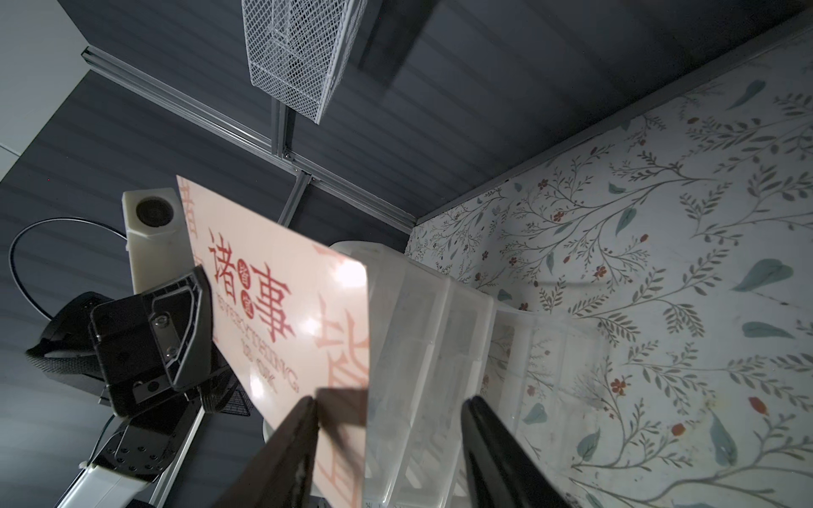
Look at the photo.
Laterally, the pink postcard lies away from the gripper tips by 3.4 centimetres to the left.
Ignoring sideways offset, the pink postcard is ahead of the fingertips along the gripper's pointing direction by 1.3 centimetres.
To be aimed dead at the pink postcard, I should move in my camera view up.
